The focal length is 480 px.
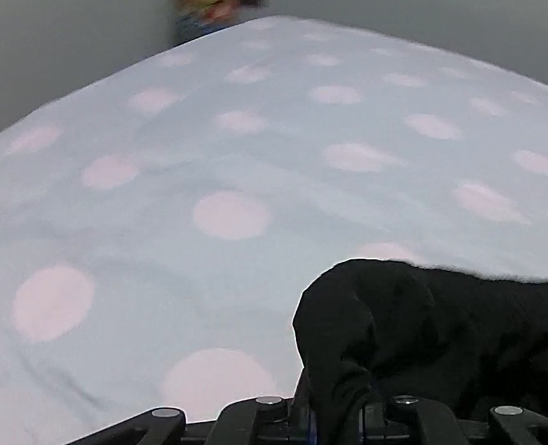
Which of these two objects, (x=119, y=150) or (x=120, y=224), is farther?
(x=119, y=150)

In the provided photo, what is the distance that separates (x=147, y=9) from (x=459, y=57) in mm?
1147

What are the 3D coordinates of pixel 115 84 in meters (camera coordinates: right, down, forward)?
(-0.234, -0.202, 0.638)

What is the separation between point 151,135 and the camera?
1.683ft

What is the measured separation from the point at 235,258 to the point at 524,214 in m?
0.302

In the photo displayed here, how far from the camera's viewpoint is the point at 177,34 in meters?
1.687

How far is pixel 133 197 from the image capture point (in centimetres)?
41.9

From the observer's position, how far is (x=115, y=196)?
41.8cm

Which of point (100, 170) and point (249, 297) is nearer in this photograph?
point (249, 297)

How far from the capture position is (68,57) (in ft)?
4.401

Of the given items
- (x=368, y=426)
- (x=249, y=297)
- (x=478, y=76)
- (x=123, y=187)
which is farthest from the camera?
(x=478, y=76)

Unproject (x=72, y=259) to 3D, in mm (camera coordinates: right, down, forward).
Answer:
(-161, 26, 349)

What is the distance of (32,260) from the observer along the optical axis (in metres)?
0.344

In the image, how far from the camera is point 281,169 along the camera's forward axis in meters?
0.469

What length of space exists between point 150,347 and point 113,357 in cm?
2.6

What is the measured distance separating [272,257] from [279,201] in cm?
7.4

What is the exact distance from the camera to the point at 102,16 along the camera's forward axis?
4.552ft

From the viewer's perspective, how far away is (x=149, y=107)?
1.884 ft

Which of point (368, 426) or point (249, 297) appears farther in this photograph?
point (249, 297)

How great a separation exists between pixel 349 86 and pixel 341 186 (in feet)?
0.907

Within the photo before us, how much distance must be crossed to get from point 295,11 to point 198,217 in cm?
147.4

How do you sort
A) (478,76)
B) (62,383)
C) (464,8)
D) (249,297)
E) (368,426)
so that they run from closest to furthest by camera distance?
(368,426)
(62,383)
(249,297)
(478,76)
(464,8)

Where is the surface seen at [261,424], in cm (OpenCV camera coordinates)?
(-0.4, 4.3, 9.3)
